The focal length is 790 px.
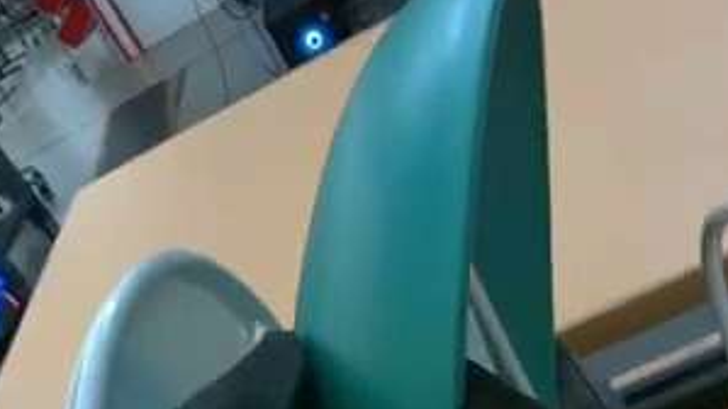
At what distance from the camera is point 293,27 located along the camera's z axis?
2601mm

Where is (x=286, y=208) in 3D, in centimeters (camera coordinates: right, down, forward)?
(-7.6, 0.4, 74.6)

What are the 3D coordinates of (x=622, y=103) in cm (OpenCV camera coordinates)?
(19.3, -7.6, 63.2)

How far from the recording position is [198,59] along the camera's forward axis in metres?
4.71

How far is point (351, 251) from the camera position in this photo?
0.303 ft

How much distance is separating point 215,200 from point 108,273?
0.14 m

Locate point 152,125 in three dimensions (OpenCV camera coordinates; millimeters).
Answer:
(-1127, -417, 4083)

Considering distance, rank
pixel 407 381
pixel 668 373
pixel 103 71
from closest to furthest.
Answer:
pixel 407 381
pixel 668 373
pixel 103 71

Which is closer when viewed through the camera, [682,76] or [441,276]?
[441,276]

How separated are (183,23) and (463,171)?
554.9 centimetres

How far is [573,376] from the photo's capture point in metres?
0.38

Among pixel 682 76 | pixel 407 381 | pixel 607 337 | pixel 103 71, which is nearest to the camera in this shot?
pixel 407 381

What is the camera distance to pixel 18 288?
2745mm

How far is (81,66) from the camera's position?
523.0 cm

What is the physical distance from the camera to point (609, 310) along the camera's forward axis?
1.470 ft

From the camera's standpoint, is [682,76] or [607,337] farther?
[682,76]

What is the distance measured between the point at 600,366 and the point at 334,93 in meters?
0.59

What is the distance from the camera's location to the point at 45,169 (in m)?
4.38

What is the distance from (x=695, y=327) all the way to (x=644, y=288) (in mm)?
37

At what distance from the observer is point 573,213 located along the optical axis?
1.773ft

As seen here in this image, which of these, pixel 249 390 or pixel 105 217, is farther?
pixel 105 217

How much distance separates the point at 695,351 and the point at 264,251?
394 millimetres

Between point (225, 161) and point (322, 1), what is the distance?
177.6 cm
